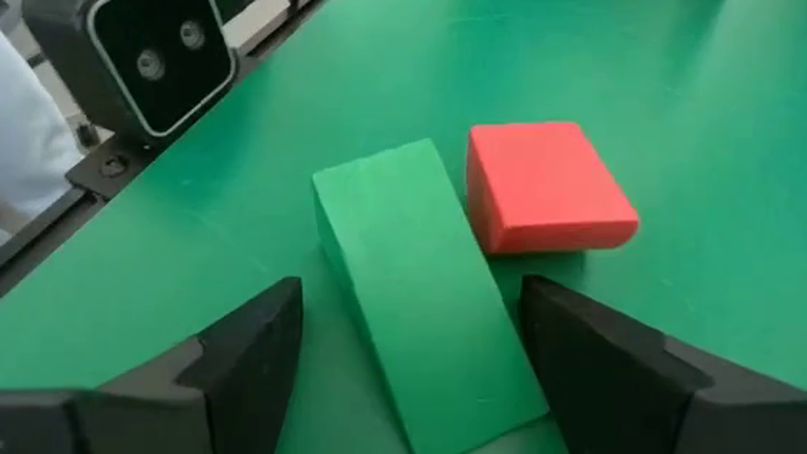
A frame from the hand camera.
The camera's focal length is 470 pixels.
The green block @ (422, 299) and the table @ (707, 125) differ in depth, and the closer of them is the green block.
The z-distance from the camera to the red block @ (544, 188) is 10 cm.
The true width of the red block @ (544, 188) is 3 cm.
